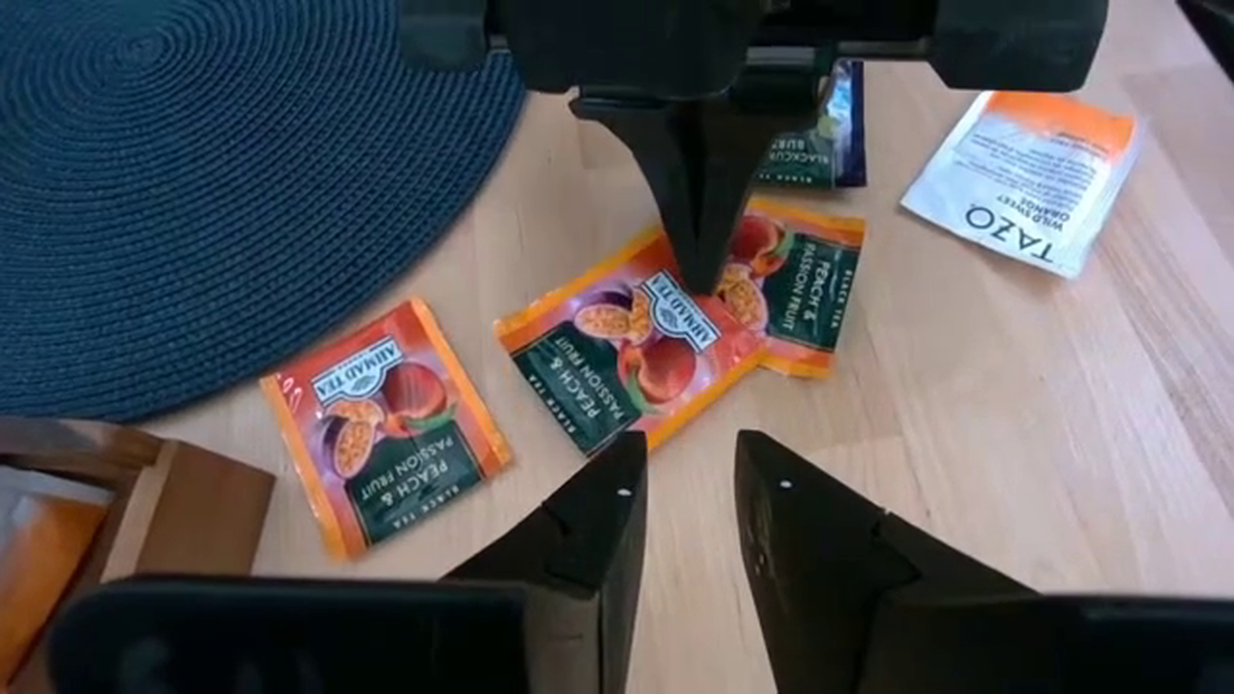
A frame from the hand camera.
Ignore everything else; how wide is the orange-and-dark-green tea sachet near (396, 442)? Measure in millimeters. roughly 64 mm
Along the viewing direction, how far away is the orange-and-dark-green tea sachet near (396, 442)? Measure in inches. roughly 8.4 in
